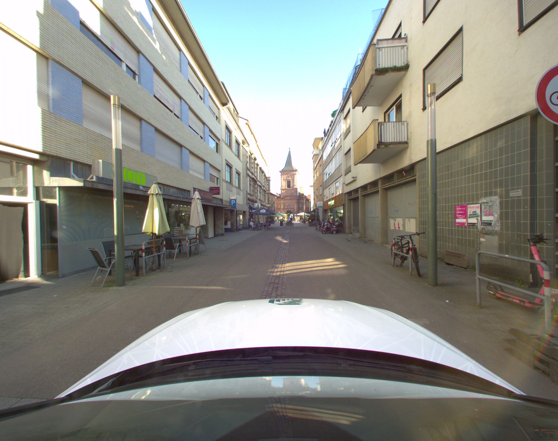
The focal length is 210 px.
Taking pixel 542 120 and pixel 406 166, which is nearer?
pixel 542 120

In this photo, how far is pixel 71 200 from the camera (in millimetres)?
5919

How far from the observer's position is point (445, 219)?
6779 millimetres

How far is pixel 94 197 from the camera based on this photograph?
21.9 feet

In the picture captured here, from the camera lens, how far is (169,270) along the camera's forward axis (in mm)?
6346

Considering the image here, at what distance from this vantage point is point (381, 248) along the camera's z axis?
32.9 feet

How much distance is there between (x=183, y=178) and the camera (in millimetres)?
12249

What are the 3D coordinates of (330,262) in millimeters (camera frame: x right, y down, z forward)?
(1628, 1481, 7210)

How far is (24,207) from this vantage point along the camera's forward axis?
17.8 ft

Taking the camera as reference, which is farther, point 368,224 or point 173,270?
point 368,224

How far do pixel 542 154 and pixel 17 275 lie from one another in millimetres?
12520

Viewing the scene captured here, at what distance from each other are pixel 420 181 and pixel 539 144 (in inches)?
148

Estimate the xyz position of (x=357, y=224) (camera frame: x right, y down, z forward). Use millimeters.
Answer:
(6255, 405, 17477)

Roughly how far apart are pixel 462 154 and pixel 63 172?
37.4ft

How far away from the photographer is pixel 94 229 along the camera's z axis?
6687mm

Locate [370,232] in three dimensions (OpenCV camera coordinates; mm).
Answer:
(6087, 901, 14563)

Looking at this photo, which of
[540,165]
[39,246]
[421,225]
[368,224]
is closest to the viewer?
[540,165]

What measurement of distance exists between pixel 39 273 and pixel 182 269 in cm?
347

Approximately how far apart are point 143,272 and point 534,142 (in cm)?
1008

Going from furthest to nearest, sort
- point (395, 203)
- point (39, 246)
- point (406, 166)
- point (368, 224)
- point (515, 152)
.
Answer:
point (368, 224) → point (395, 203) → point (406, 166) → point (39, 246) → point (515, 152)

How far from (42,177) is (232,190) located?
701 inches

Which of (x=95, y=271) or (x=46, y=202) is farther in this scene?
(x=95, y=271)

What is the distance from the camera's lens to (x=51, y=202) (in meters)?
5.71
